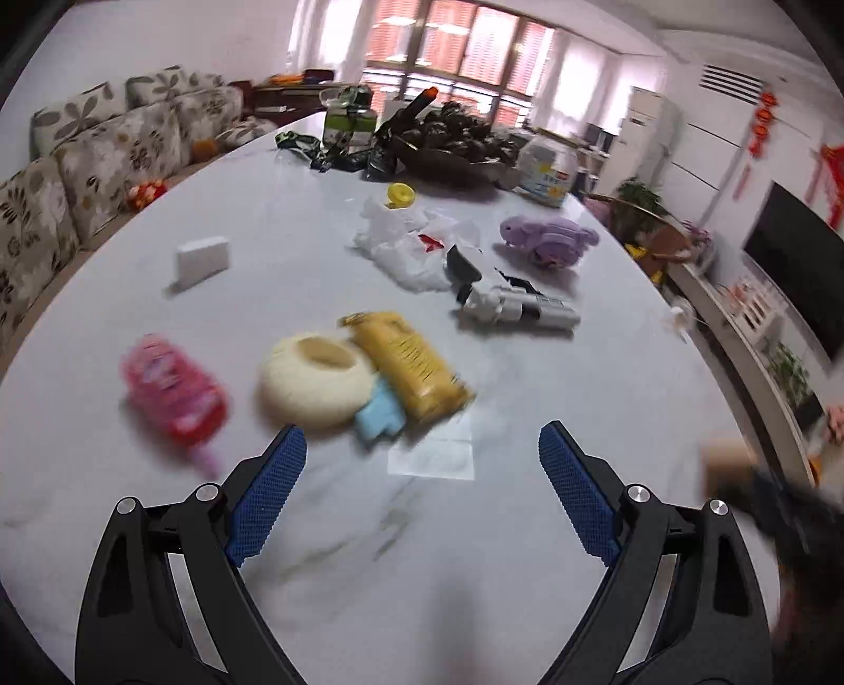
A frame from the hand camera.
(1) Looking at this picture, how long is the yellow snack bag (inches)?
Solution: 3.3 inches
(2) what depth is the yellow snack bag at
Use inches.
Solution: 7.0 inches
